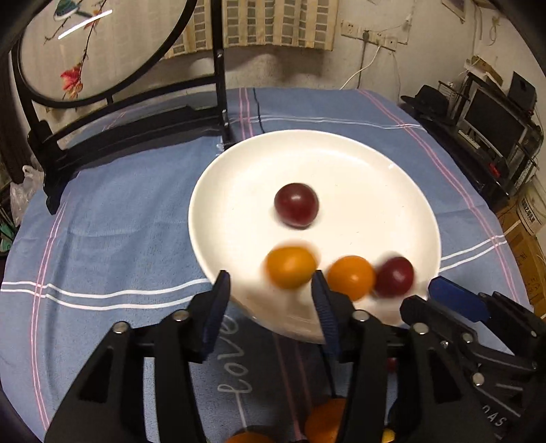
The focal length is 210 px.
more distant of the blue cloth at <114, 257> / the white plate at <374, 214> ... The white plate
